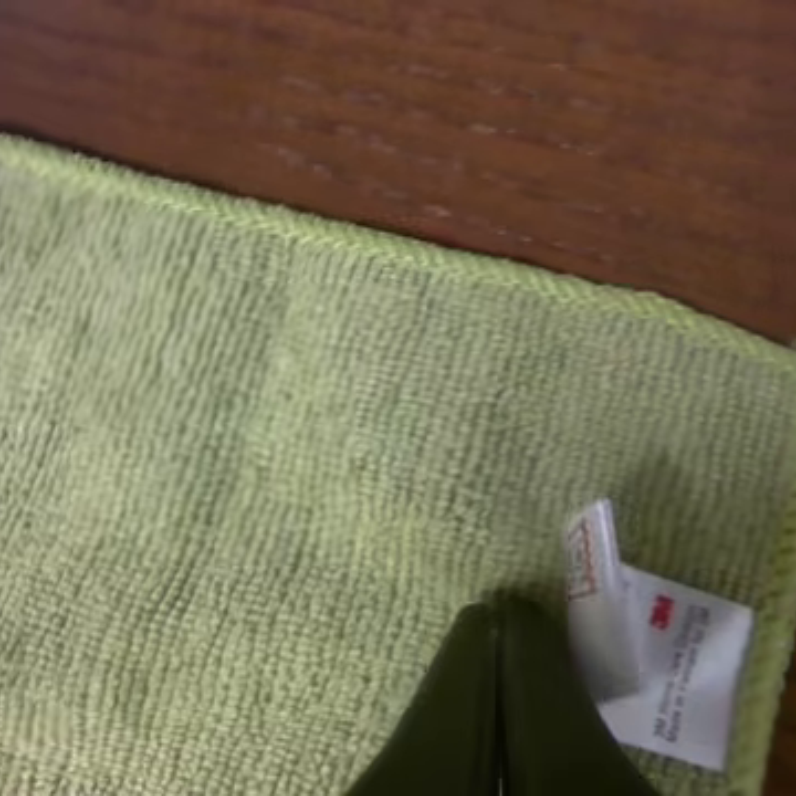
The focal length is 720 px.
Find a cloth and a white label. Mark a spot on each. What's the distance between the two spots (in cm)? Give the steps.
Cloth: at (233, 443), depth ≈ 11.0 cm
White label: at (662, 662), depth ≈ 9.5 cm
Offset across the image ≈ 6.8 cm
Depth offset = 11.0 − 9.5 = 1.5 cm
Distance = √(offset across the image² + depth offset²) = √(6.8² + 1.5²) = 7.0 cm
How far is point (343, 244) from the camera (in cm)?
11.2
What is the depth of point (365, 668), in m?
0.102
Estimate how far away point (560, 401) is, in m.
0.104
